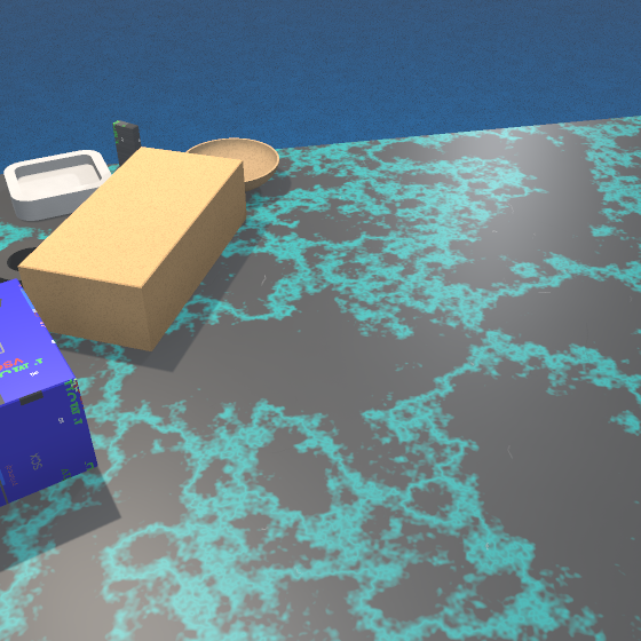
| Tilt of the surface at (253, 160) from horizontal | 36 degrees |
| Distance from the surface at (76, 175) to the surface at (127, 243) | 20.6 centimeters |
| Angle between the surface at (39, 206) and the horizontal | 90 degrees |
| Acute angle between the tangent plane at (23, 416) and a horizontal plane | 90 degrees |
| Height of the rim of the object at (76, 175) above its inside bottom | 1.0 centimeters |
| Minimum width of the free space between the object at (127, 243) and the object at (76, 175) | 3.2 centimeters |
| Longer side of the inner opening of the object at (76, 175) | 6.7 centimeters |
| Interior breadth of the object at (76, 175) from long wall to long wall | 5.8 centimeters |
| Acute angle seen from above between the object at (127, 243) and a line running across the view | 73 degrees |
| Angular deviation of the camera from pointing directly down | 52 degrees |
